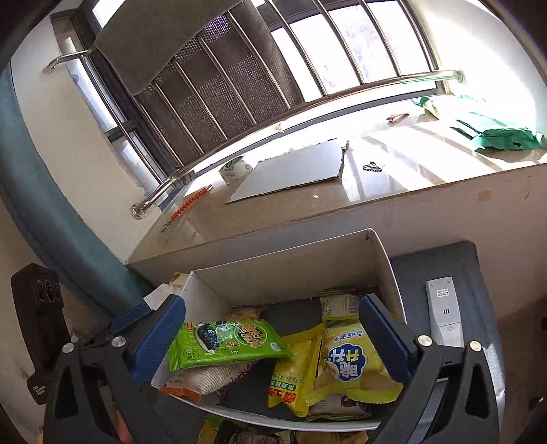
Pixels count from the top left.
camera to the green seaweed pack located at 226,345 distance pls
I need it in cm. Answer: From the lens, the green seaweed pack located at 226,345 is about 22.1 cm away.
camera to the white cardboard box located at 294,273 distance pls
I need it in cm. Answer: Looking through the camera, the white cardboard box located at 294,273 is about 29.1 cm away.
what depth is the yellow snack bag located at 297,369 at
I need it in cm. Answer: The range from the camera to the yellow snack bag located at 297,369 is 22.6 cm.
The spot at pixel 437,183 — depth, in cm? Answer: The camera is separated from the spot at pixel 437,183 by 21.1 cm.
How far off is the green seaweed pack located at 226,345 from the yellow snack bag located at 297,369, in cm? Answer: The 3D distance between the yellow snack bag located at 297,369 and the green seaweed pack located at 226,345 comes to 9.5 cm.
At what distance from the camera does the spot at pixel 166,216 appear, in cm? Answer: The spot at pixel 166,216 lies at roughly 73.8 cm from the camera.
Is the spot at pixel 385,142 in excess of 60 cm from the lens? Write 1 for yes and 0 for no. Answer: 0
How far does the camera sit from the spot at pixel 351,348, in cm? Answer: The spot at pixel 351,348 lies at roughly 16.4 cm from the camera.
